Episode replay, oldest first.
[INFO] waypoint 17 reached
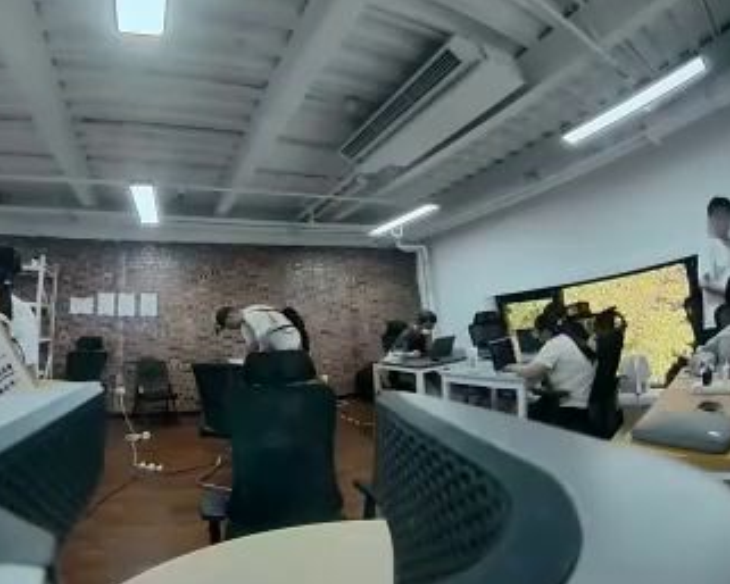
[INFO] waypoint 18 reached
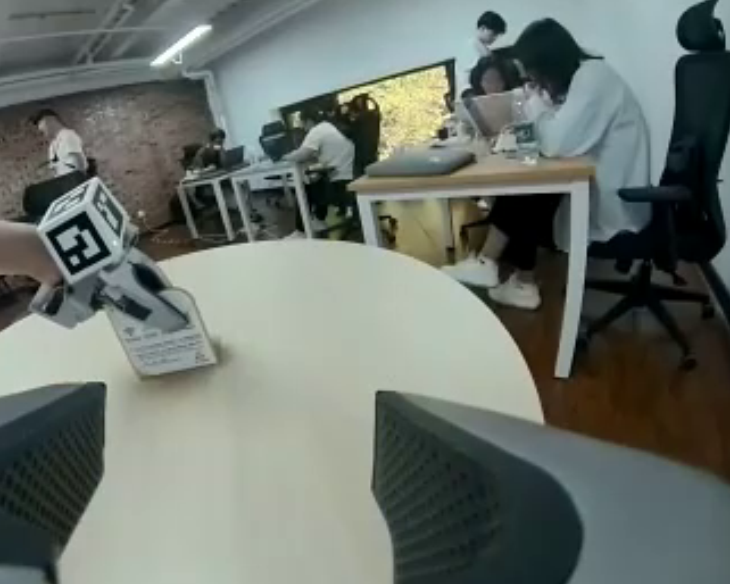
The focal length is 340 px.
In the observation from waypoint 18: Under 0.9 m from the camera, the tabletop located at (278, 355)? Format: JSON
{"estimate": true}

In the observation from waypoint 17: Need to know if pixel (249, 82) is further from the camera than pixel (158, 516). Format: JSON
{"estimate": true}

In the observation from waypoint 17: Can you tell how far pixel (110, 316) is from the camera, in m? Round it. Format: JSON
{"estimate_m": 3.5}

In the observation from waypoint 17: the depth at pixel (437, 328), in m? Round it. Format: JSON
{"estimate_m": 5.9}

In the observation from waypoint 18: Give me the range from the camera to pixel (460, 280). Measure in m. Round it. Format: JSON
{"estimate_m": 1.5}

